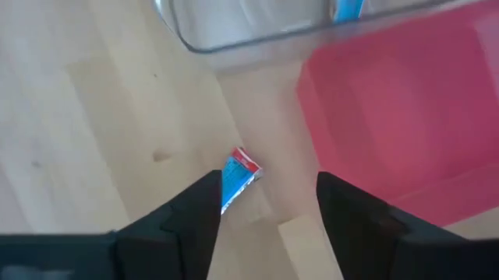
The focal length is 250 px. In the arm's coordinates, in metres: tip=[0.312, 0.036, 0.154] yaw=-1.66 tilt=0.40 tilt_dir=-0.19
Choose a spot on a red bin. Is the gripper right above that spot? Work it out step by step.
Red bin: pixel (398, 117)
Where the gripper would land: (253, 162)
Gap right in the image: about 0.161 m
Gap up in the image: about 0.051 m
Image right, in the arm's axes = (cos(yaw), sin(yaw)) = (cos(-1.66), sin(-1.66)) = (-0.089, -0.996)
Image up, in the arm's axes = (-sin(yaw), cos(yaw)) = (0.996, -0.089)
Move = gap right * image right + gap up * image up = 0.161 * (-0.089, -0.996) + 0.051 * (0.996, -0.089) = (0.036, -0.165) m
Goal = tip + move = (0.312, 0.036) + (0.036, -0.165) = (0.348, -0.129) m
Length of the move = sqrt(0.036^2 + (-0.165)^2) = 0.169 m
Lined up (within 0.02 m)? 0.169 >= 0.02, so no
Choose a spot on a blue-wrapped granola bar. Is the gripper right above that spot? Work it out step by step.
Blue-wrapped granola bar: pixel (236, 178)
Where the gripper would land: (253, 162)
Gap right in the image: about -0.017 m
Gap up in the image: about -0.016 m
Image right, in the arm's axes = (cos(yaw), sin(yaw)) = (cos(-1.66), sin(-1.66)) = (-0.089, -0.996)
Image up, in the arm's axes = (-sin(yaw), cos(yaw)) = (0.996, -0.089)
Move = gap right * image right + gap up * image up = -0.017 * (-0.089, -0.996) + (-0.016) * (0.996, -0.089) = (-0.014, 0.018) m
Goal = tip + move = (0.312, 0.036) + (-0.014, 0.018) = (0.298, 0.054) m
Length of the move = sqrt((-0.014)^2 + 0.018^2) = 0.023 m
Lined up (within 0.02 m)? 0.023 >= 0.02, so no
